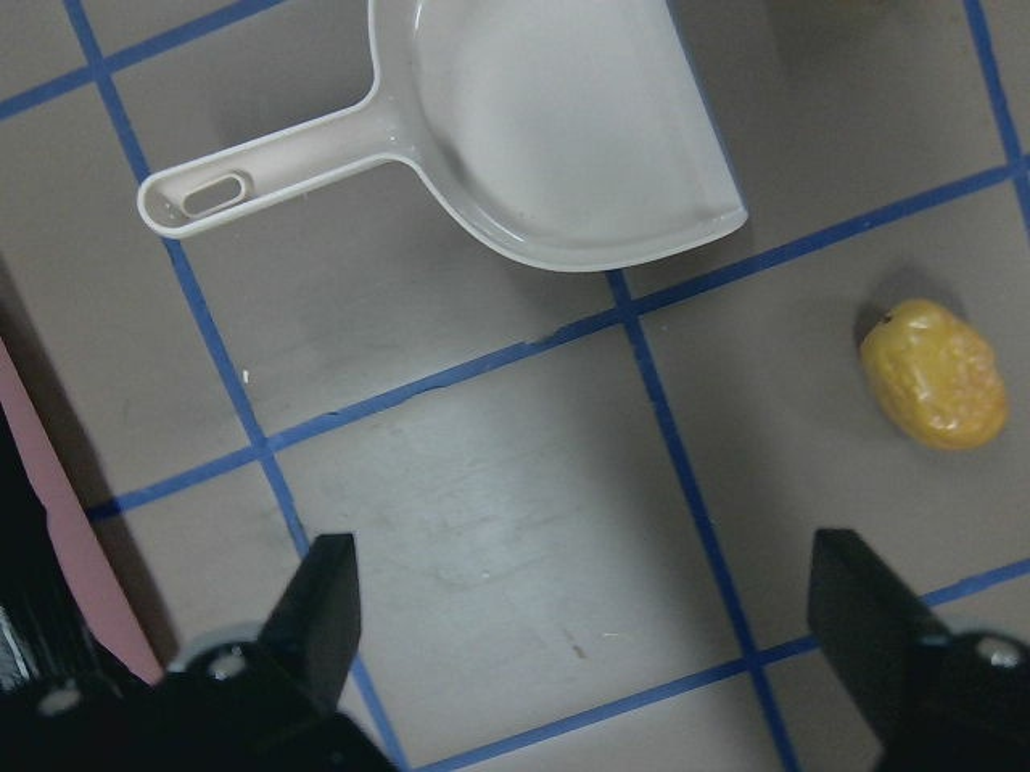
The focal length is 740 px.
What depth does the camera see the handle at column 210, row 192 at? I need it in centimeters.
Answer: approximately 38.8 centimeters
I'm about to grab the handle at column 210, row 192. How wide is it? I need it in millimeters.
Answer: approximately 32 millimeters
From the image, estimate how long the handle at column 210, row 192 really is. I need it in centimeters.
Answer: approximately 13.7 centimeters
